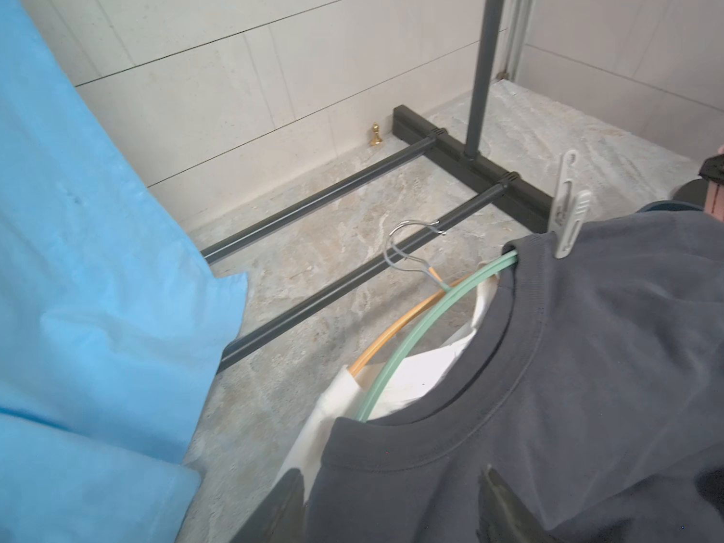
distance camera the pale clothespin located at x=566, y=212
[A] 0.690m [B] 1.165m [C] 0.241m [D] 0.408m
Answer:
[C] 0.241m
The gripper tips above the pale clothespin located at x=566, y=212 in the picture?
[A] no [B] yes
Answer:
[A] no
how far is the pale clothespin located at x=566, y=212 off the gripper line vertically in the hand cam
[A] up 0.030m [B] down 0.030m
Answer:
[A] up 0.030m
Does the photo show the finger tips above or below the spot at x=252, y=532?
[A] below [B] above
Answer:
[B] above
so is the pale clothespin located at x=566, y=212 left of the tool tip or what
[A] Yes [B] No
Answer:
[B] No
